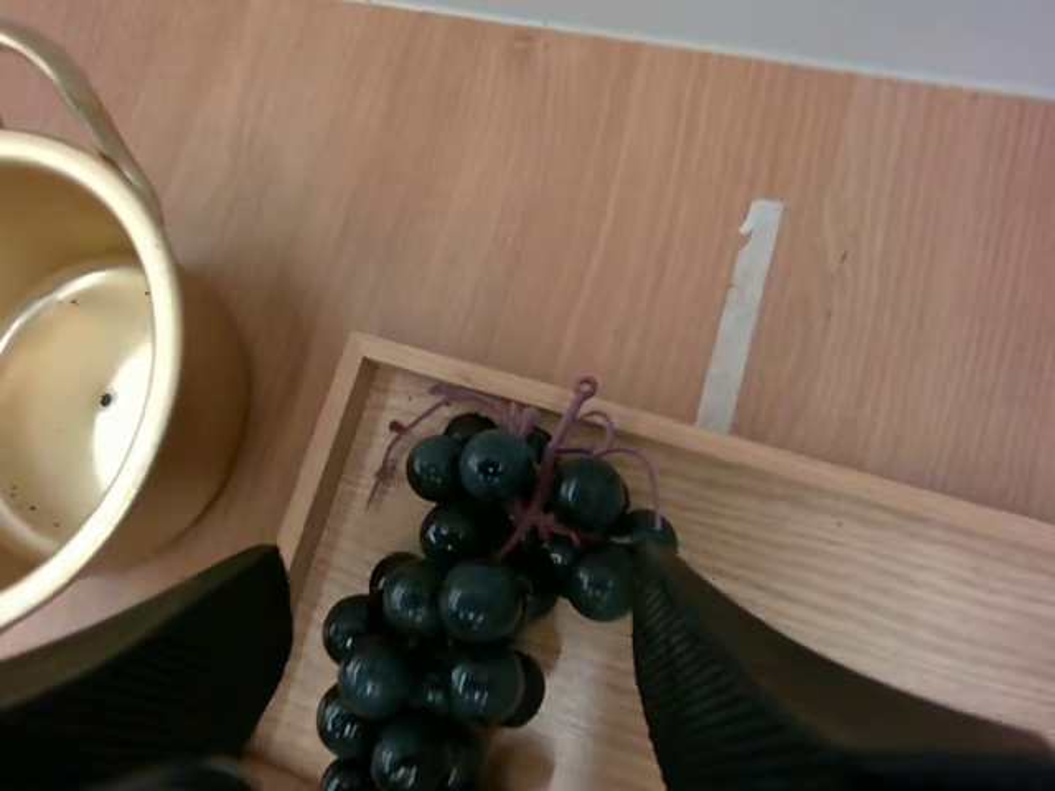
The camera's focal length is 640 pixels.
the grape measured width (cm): 2.2
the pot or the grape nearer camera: grape
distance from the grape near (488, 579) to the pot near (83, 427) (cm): 20.8
